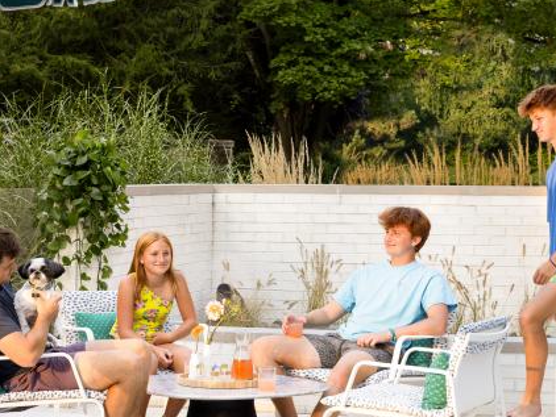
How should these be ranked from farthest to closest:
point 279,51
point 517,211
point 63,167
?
point 279,51
point 517,211
point 63,167

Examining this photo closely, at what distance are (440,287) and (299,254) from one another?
537 cm

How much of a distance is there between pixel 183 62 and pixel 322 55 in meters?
2.91

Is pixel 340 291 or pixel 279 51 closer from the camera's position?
pixel 340 291

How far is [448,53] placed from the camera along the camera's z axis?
26379 mm

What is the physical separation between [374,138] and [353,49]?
13.0 ft

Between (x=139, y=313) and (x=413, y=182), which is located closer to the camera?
(x=139, y=313)

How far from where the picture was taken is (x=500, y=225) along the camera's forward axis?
12.3 meters

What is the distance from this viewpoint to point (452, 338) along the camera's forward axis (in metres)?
6.91

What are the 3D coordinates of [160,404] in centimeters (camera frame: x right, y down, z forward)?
(-77, 129, 909)

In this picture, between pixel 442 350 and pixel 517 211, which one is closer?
pixel 442 350

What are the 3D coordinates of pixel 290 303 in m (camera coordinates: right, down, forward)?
(0.11, 0.84, 12.35)

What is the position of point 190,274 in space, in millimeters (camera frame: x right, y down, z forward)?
(-773, 582, 12292)

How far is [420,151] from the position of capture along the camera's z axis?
2818 centimetres

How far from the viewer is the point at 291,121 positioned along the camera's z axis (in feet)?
88.4

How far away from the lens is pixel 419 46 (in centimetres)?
2683

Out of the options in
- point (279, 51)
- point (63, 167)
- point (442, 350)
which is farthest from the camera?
point (279, 51)

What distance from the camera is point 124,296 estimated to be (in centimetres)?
752

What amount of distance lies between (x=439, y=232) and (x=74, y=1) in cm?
718

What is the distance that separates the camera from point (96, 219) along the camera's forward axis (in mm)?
9764

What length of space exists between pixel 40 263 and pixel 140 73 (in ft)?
67.3

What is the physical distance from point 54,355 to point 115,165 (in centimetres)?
356

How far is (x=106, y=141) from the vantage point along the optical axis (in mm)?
9787
